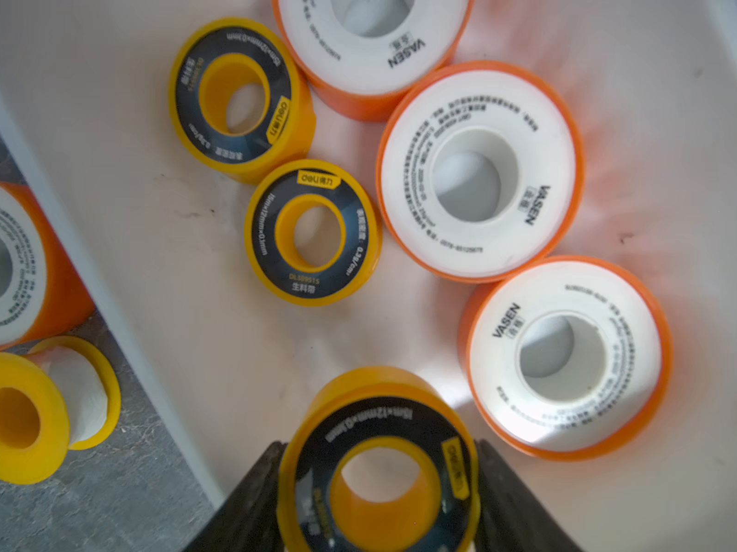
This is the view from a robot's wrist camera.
<question>First claim: the black-faced yellow spool near column 378, row 407 is closer to the camera than the orange-and-white spool near column 13, row 296. Second claim: the orange-and-white spool near column 13, row 296 is closer to the camera than the black-faced yellow spool near column 378, row 407. Which should be rejected, the second claim or the first claim?</question>
<answer>the second claim</answer>
<question>In a coordinate system for this image where y increases upward, would the black-faced yellow spool near column 378, row 407 get a lower y value than the orange spool near column 599, row 286?</question>
<answer>yes</answer>
<question>With the gripper at the image centre, which of its sides is less likely to bump the orange-and-white spool near column 13, row 296, right or left?</question>
<answer>right</answer>
<question>Which is nearer the left edge of the frame, the black-faced yellow spool near column 378, row 407 or the orange-and-white spool near column 13, row 296?</question>
<answer>the orange-and-white spool</answer>
<question>From the camera's view, which way should the black-faced yellow spool near column 378, row 407 be slid if it is meant to get closer to the orange spool near column 599, row 286 sideways: right or left?</question>
<answer>right</answer>
<question>Does the orange-and-white spool near column 13, row 296 fall short of being as close to the camera as the black-faced yellow spool near column 378, row 407?</question>
<answer>yes</answer>
